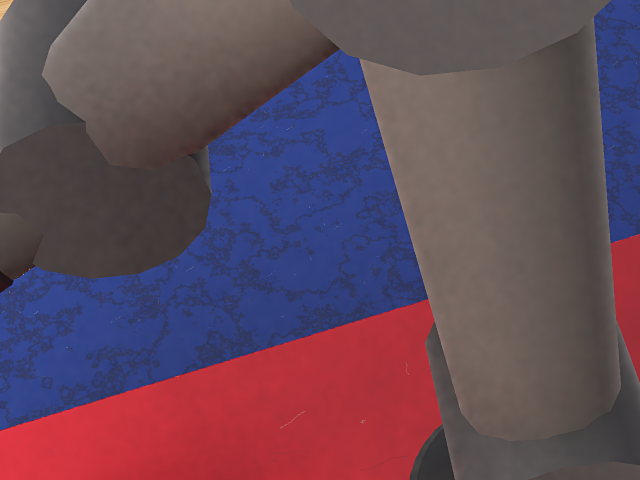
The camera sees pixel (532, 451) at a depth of 46.7 centimeters.
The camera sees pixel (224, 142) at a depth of 206.5 centimeters.
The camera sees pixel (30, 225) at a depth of 46.6 centimeters.
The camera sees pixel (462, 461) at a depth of 49.8 centimeters.
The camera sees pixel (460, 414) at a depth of 50.4 centimeters.
